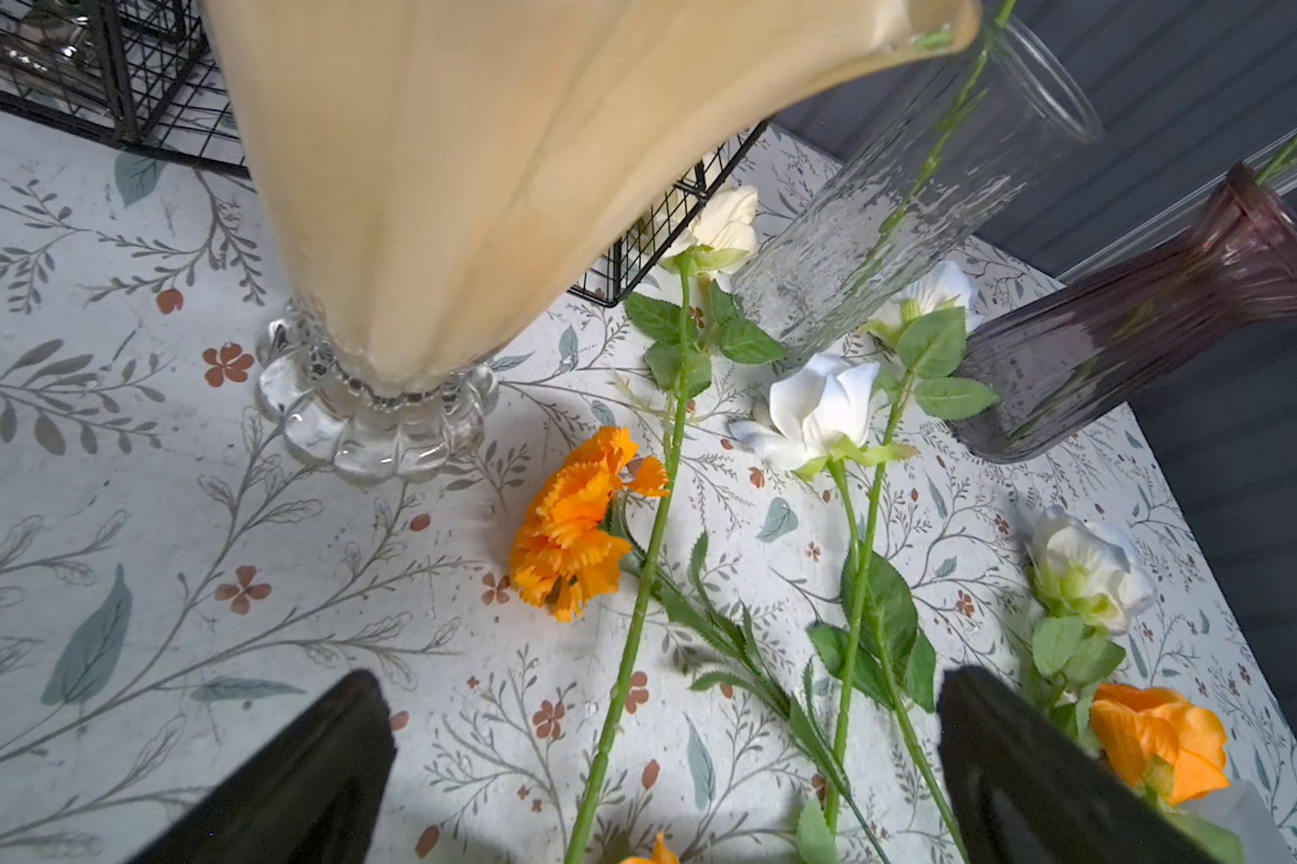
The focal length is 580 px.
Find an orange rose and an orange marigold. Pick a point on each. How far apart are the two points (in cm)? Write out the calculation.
Orange rose: pixel (1152, 725), depth ≈ 33.7 cm
Orange marigold: pixel (565, 554), depth ≈ 21.0 cm
Offset in the image plane ≈ 35.0 cm
Depth offset = 33.7 - 21.0 = 12.7 cm
Distance = sqrt(offset in the image plane^2 + depth offset^2) = sqrt(35.0^2 + 12.7^2) = 37.2 cm
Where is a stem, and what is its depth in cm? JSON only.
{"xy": [679, 405], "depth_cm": 28.9}
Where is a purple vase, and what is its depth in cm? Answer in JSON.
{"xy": [1067, 355], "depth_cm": 39.6}
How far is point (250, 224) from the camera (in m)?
0.245
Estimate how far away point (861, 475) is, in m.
0.371
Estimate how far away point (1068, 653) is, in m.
0.351
